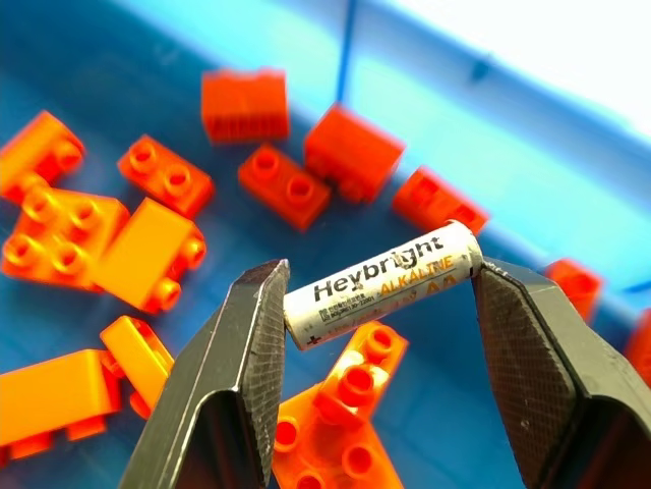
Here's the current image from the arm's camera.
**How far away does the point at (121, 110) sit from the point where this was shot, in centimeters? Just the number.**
16.2

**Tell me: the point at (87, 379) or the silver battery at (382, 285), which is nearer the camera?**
silver battery at (382, 285)

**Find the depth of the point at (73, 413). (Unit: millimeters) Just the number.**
114

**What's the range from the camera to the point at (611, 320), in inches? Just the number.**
5.5

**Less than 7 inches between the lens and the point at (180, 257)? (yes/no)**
yes

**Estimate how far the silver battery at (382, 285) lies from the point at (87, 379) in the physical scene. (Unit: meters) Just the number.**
0.091

